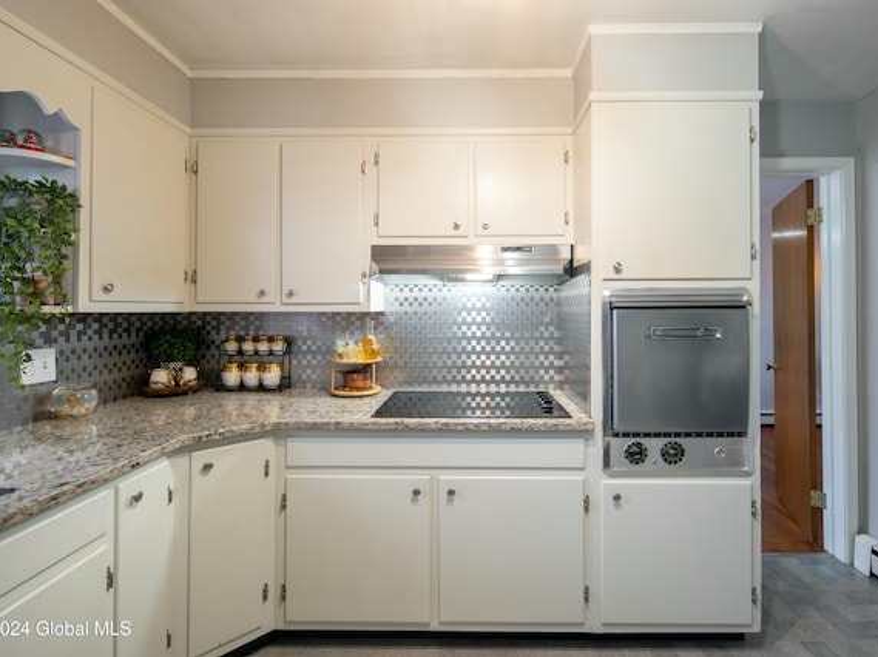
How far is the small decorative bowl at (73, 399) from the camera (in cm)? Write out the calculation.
Opposite edges: (48, 402), (98, 399)
Physical span ≈ 19.1 cm
Span in pixels = √((98 − 48)² + (402 − 399)²) = 50 px
Focal length ≈ 450 px
Distance = focal length × physical span ÷ span in pixels = 450 × 19.1 ÷ 50 = 171.9 cm
